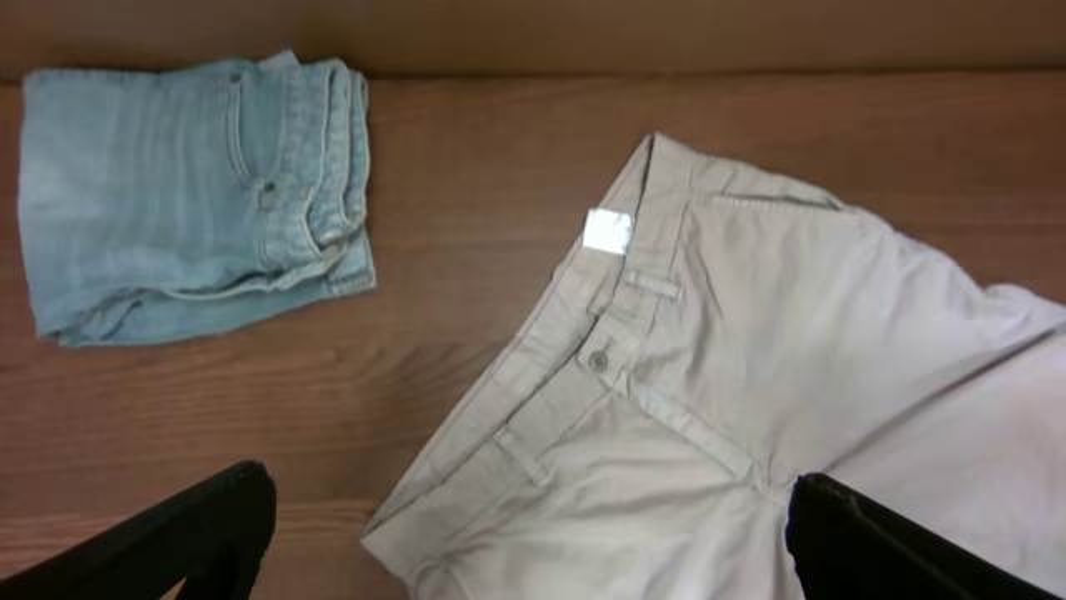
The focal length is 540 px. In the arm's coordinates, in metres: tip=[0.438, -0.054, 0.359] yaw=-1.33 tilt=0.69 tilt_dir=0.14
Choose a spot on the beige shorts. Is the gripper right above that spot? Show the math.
Beige shorts: pixel (760, 352)
Spot straight below the gripper: (496, 442)
Error right in the picture ≈ 0.233 m
Error up in the picture ≈ 0.080 m
Picture right, in the arm's axes = (cos(yaw), sin(yaw)) = (cos(-1.33), sin(-1.33)) = (0.238, -0.971)
Picture up, in the arm's axes = (-sin(yaw), cos(yaw)) = (0.971, 0.238)
Move = error right × picture right + error up × picture up = 0.233 × (0.238, -0.971) + 0.080 × (0.971, 0.238) = (0.133, -0.207) m
Goal = tip + move = (0.438, -0.054) + (0.133, -0.207) = (0.571, -0.261) m
Length of the move = √(0.133² + (-0.207)²) = 0.246 m
Lined up (within 0.02 m)? 0.246 ≥ 0.02, so no
